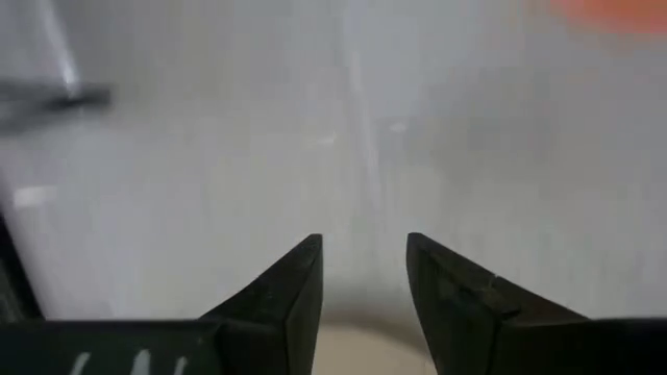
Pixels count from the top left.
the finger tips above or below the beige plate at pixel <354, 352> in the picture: Above.
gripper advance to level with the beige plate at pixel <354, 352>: 11.3 centimeters.
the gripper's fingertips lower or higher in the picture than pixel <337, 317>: Higher.
